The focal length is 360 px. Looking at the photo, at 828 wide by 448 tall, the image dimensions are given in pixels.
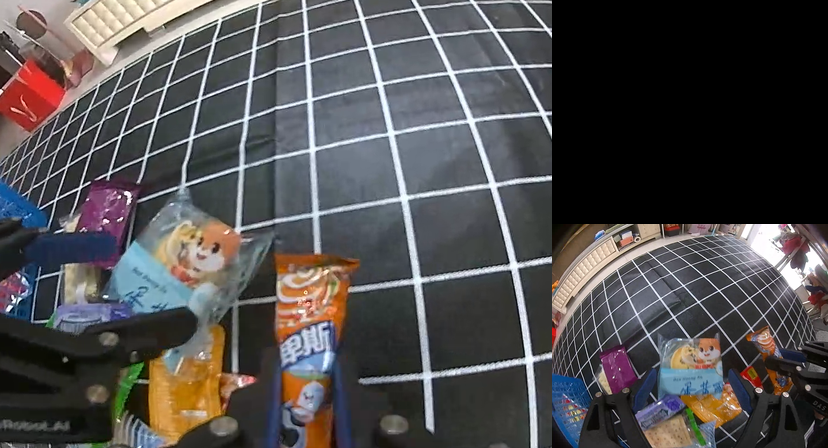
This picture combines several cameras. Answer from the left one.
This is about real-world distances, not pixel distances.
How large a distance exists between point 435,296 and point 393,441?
0.357ft

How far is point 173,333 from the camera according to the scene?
139 millimetres

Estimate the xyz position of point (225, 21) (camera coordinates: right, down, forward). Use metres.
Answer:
(-0.063, -0.239, 0.363)

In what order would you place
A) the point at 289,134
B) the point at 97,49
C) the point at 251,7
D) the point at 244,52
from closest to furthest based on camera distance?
the point at 289,134 → the point at 244,52 → the point at 251,7 → the point at 97,49

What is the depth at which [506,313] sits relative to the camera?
13.9 cm

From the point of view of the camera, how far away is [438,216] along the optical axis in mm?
174

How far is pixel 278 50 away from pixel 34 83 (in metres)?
2.05

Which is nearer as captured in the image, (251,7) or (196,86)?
(196,86)

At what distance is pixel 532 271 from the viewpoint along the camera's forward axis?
0.461 ft

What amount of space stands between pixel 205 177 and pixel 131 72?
26.6 cm

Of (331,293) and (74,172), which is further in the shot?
(74,172)

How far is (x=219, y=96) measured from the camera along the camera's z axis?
11.60 inches

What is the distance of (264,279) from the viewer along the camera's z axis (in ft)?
0.66

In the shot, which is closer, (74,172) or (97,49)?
(74,172)

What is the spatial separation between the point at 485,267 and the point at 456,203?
39 mm

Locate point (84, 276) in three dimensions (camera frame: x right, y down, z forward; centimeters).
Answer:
(-15.5, 3.8, 25.2)

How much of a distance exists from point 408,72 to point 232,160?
0.466ft

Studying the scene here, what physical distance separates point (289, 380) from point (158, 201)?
204mm

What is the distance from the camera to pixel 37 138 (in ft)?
1.63

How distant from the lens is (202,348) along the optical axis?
187 millimetres

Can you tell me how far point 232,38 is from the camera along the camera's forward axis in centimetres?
33.6

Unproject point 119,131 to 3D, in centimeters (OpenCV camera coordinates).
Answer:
(-17.0, -10.5, 34.9)

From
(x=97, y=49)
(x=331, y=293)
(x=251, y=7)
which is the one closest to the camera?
(x=331, y=293)
